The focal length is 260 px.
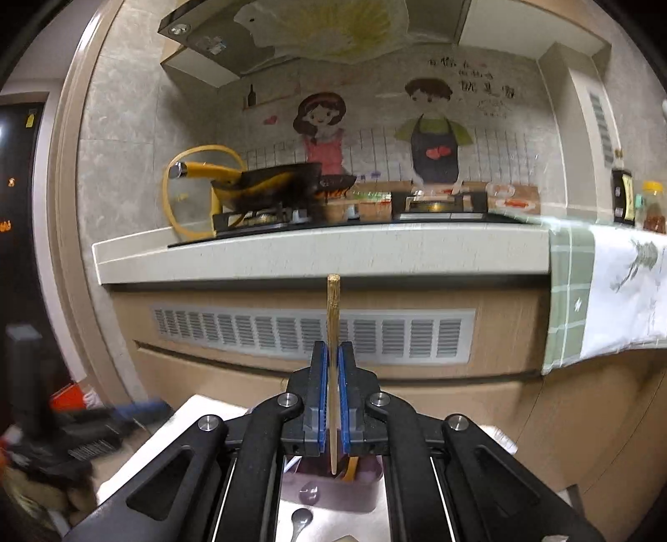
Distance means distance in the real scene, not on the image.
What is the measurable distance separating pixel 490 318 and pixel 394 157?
662 mm

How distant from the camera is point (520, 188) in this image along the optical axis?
2.173ft

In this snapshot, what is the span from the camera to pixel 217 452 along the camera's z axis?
5.6 centimetres

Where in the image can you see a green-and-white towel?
(605, 300)

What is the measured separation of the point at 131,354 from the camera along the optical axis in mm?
535

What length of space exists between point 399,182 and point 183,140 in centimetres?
78.2

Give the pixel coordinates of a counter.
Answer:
[317,250]

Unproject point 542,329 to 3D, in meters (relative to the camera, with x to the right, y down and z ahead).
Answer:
(0.299, 0.065, 0.268)

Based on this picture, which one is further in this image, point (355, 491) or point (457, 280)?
point (457, 280)

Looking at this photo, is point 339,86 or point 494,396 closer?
point 494,396

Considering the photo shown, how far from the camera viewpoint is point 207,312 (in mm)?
399

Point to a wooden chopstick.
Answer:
[332, 309]

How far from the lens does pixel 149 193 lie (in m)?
0.602

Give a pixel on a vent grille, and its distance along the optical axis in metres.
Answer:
[313,334], 0.356 metres

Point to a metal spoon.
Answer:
(301,519)

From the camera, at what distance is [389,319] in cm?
32.2

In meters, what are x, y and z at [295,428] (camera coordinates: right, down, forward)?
(-0.011, 0.045, 0.070)

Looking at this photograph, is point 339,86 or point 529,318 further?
point 339,86

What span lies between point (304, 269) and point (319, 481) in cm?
24.5

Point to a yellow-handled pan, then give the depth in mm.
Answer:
[267, 188], 545 mm

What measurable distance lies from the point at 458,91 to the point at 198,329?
1.029m

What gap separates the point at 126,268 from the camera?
0.402 meters

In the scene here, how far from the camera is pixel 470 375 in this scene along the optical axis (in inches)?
12.34
